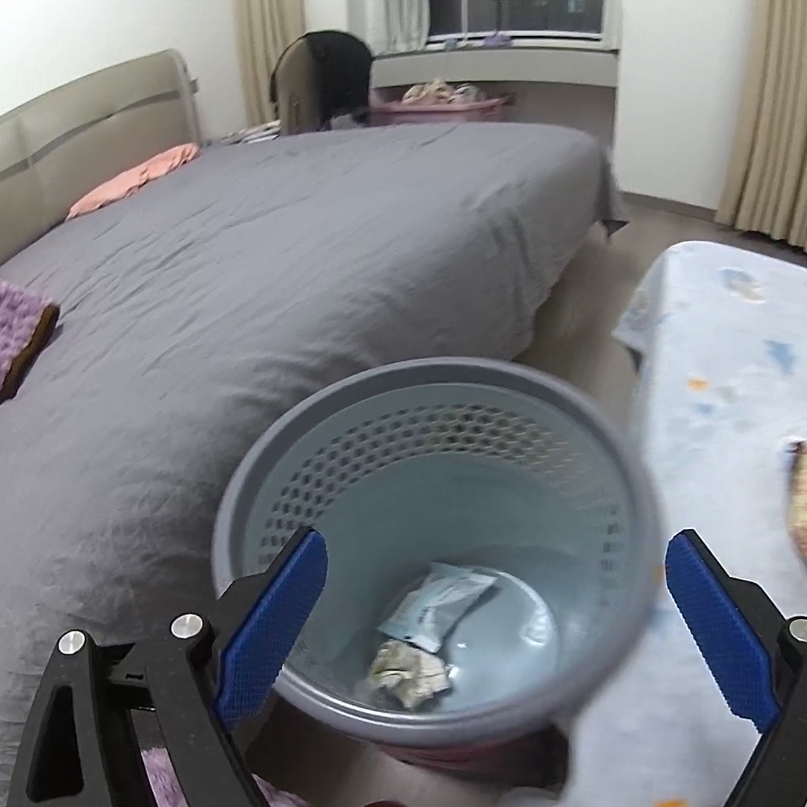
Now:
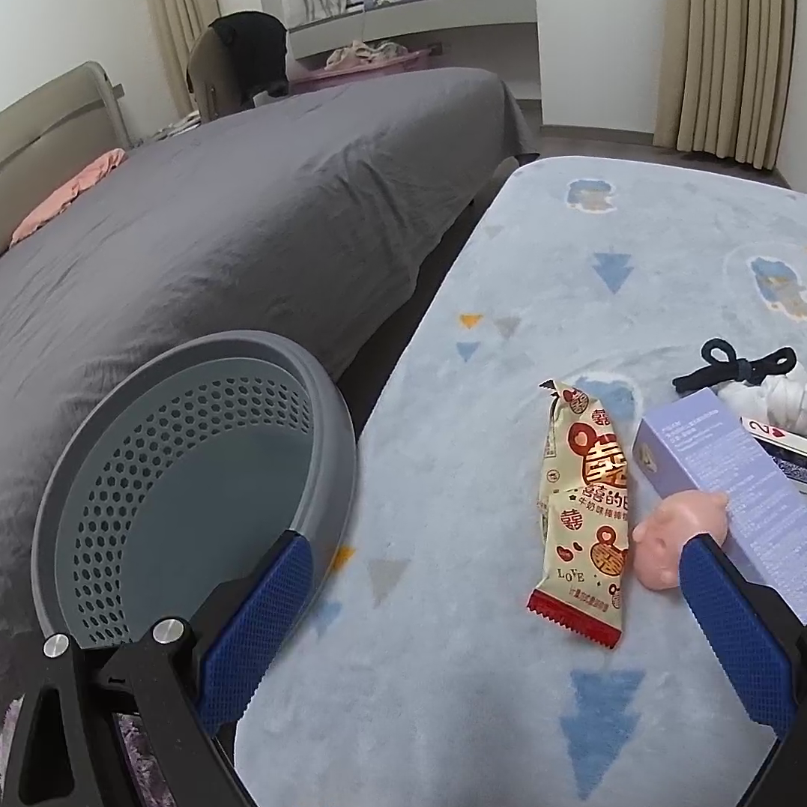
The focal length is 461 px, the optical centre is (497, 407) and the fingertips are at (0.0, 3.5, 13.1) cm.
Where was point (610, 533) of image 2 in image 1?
out of view
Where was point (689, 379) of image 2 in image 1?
out of view
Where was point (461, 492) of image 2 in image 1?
[739, 520]
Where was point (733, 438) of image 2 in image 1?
out of view
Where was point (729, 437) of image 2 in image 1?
out of view
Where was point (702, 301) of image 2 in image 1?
out of view
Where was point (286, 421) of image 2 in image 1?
[505, 453]
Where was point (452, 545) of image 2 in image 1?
[744, 558]
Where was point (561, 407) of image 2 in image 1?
[806, 460]
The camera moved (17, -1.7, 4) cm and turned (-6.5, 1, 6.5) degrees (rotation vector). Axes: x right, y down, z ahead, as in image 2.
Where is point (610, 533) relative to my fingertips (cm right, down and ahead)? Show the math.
Same point in image 1: out of view, so can't triangulate
Depth ~ 18.5 cm
Right of the camera ~ 4.7 cm
Down from the camera ~ 5.3 cm
From the fingertips = (right, down, depth) - fingertips = (4.7, 5.3, 18.5) - (0.0, 3.5, 13.1) = (4.7, 1.8, 5.4) cm
Between the fingers? no
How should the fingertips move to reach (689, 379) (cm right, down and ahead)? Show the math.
Same point in image 1: out of view, so can't triangulate
Depth ~ 24.2 cm
Right of the camera ~ 10.7 cm
Down from the camera ~ -1.6 cm
From the fingertips = (right, down, depth) - fingertips = (10.7, -1.6, 24.2) - (0.0, 3.5, 13.1) = (10.7, -5.1, 11.1) cm
Between the fingers? no
